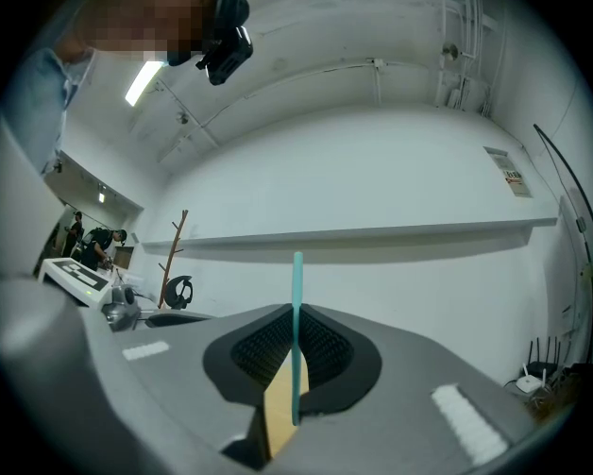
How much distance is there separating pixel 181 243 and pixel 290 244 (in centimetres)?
122.8

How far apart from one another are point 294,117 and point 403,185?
1.502 metres

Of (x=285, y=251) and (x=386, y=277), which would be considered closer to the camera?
(x=386, y=277)

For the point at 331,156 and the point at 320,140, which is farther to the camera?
the point at 320,140

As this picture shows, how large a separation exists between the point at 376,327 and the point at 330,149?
1.150m

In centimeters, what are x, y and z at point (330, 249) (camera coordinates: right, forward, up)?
(19.4, 81.1, -7.2)

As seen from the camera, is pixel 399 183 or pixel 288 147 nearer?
pixel 399 183

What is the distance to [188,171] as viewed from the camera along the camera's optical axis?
1.931 meters

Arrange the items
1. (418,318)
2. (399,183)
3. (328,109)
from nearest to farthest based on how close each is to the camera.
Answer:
1. (418,318)
2. (399,183)
3. (328,109)

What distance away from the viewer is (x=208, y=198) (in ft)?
4.135

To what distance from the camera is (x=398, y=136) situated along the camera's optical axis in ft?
2.611

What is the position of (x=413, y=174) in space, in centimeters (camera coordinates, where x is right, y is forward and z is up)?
(68.6, 65.6, 37.0)

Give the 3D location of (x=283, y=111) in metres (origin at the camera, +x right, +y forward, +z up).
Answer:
(-0.155, 1.387, 1.527)

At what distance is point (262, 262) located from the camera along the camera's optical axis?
3.062 ft

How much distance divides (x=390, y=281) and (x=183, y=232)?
1.724 meters

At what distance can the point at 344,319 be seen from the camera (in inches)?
3.17

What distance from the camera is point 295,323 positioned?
0.333 ft

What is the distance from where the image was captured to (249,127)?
158.7cm

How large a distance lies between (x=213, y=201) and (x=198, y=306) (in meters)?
0.935

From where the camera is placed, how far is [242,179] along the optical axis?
116.5cm

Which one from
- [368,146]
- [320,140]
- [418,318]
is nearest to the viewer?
[418,318]

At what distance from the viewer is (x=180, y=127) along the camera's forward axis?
1515 mm

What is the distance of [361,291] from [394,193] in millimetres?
550
